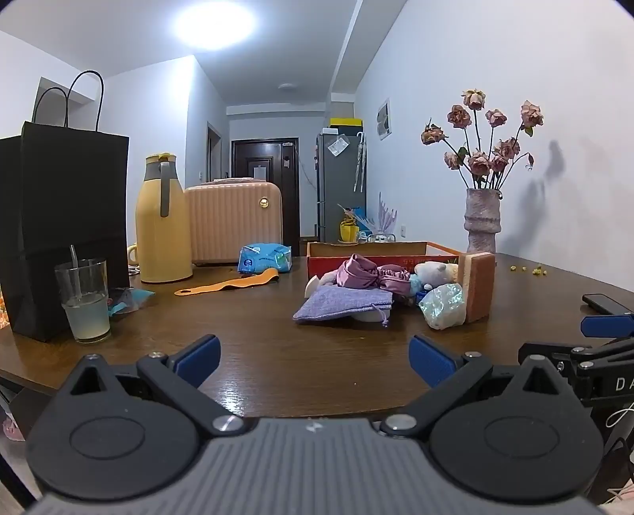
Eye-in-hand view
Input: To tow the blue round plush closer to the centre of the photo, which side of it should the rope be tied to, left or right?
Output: left
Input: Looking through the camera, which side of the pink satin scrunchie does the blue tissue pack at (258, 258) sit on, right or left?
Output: left
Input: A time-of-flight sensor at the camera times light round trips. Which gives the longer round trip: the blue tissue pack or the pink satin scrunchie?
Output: the blue tissue pack
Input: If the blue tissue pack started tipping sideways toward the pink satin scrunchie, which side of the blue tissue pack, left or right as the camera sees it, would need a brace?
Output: right
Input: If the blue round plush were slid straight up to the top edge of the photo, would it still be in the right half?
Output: yes
